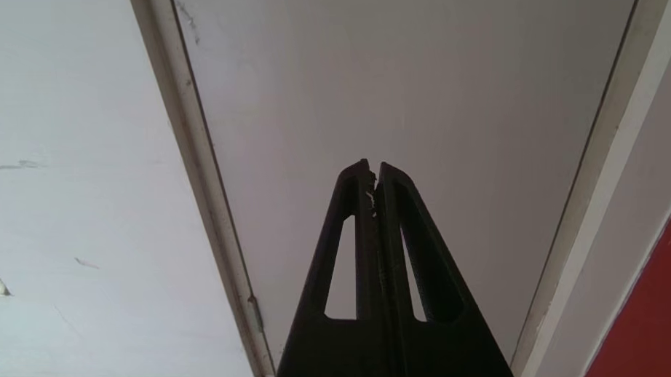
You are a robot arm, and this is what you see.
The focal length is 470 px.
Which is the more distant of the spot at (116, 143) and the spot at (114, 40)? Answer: spot at (116, 143)
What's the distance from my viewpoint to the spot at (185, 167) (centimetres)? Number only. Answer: 62.9
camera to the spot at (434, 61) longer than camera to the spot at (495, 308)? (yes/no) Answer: No
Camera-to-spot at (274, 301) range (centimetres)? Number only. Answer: 86.4
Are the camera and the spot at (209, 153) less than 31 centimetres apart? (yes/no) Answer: No
